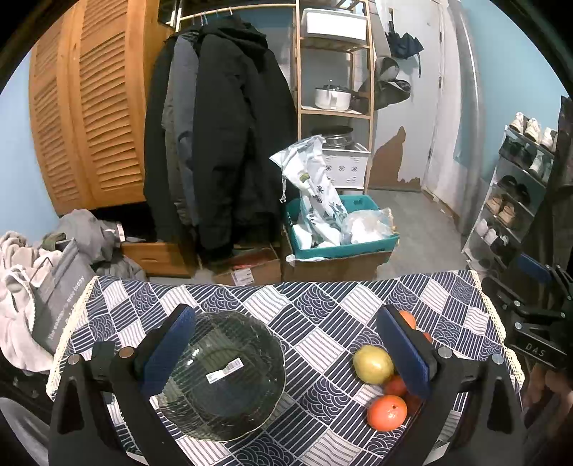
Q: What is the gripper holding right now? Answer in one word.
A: Nothing
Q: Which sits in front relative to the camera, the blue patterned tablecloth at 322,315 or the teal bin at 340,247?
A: The blue patterned tablecloth is closer to the camera.
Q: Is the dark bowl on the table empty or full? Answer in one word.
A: Empty
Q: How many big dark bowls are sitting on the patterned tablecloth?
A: Just one
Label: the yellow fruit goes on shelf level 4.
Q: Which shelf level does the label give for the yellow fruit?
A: The label says the yellow fruit goes on shelf level 4.
